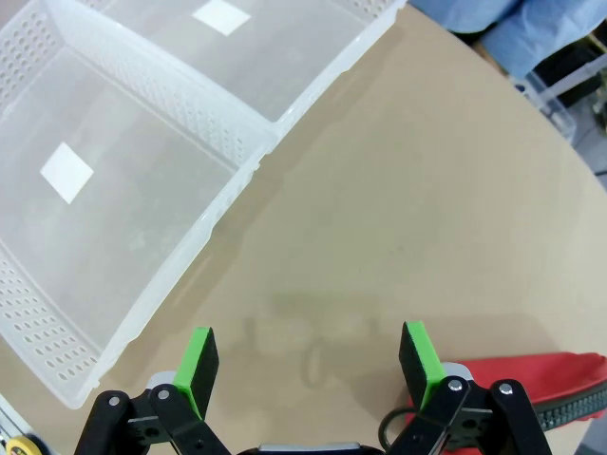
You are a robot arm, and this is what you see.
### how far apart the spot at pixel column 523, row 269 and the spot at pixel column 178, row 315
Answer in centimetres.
32.1 centimetres.

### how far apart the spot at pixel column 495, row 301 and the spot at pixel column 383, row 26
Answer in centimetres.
26.1 centimetres.

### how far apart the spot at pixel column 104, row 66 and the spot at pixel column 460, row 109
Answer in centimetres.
35.2 centimetres.

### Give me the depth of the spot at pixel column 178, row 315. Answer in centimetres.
24.7 centimetres.

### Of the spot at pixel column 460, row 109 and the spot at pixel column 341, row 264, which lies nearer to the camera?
The spot at pixel column 341, row 264.

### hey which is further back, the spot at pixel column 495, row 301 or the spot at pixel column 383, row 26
The spot at pixel column 495, row 301.

